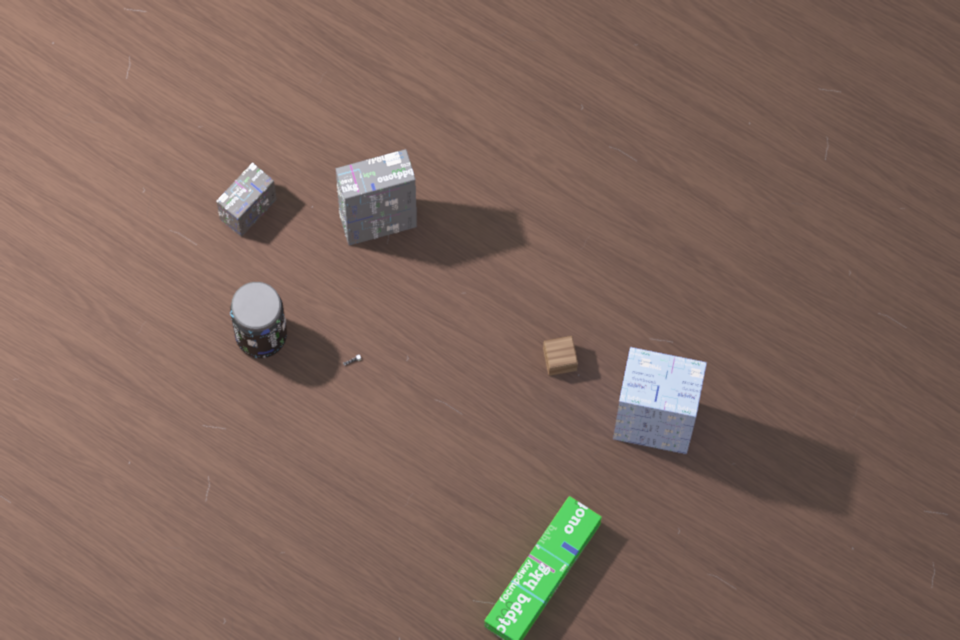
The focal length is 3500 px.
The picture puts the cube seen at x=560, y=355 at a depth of 4.19 metres.
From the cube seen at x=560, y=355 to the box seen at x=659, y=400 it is 0.20 metres.
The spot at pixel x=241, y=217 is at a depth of 4.21 metres.
